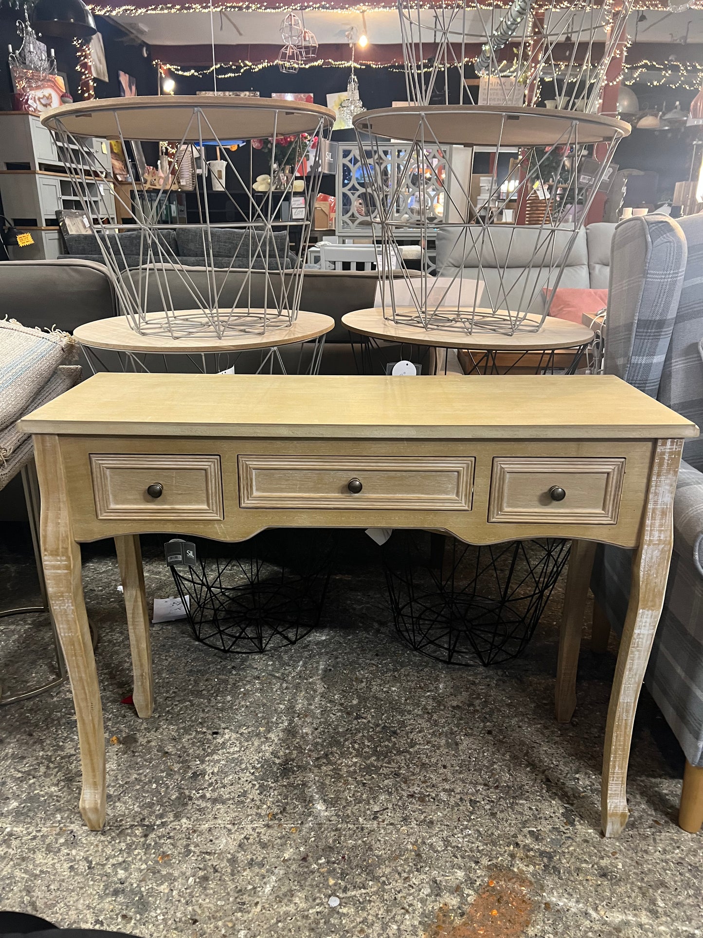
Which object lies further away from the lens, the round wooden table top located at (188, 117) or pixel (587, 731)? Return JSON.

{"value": "pixel (587, 731)"}

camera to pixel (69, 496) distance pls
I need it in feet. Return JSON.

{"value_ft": 5.1}

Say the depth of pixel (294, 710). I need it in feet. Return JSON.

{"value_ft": 6.6}

